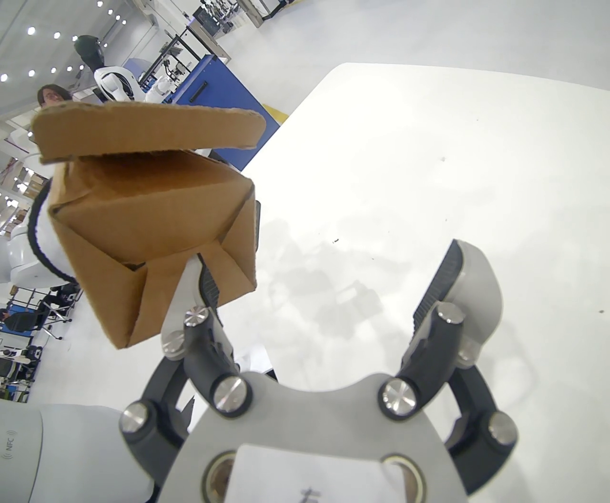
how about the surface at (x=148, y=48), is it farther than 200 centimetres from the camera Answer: Yes
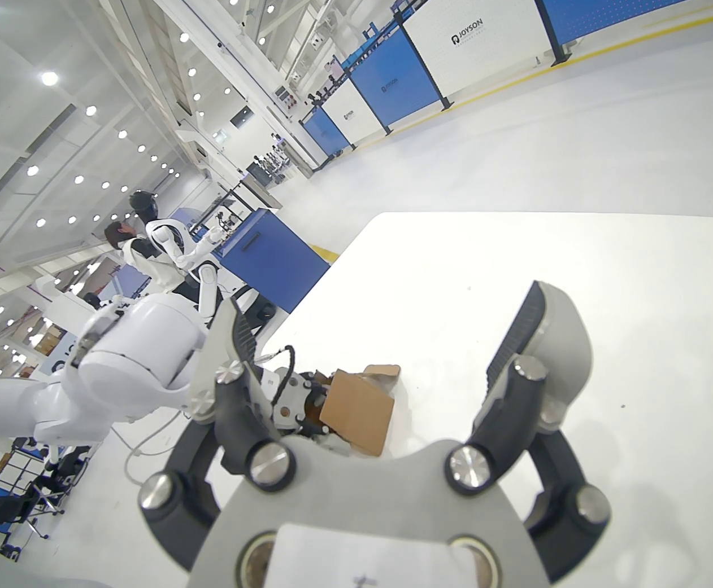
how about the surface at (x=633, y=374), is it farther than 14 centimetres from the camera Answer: Yes
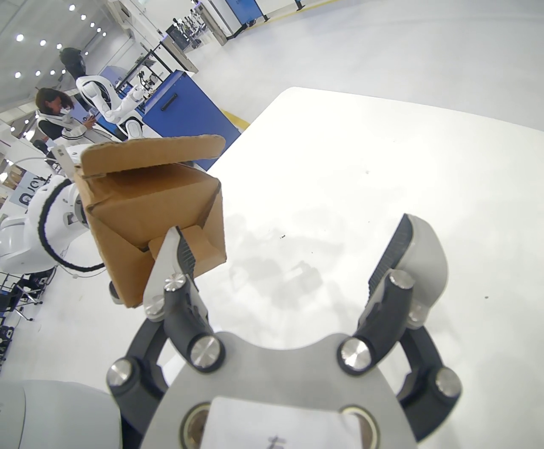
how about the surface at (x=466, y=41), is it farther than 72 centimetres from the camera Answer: Yes
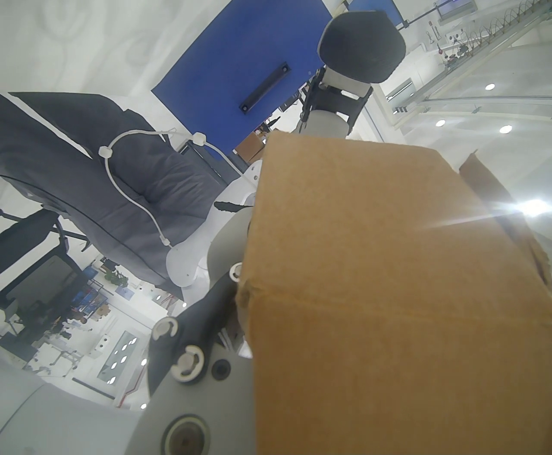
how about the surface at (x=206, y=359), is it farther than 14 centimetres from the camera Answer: No
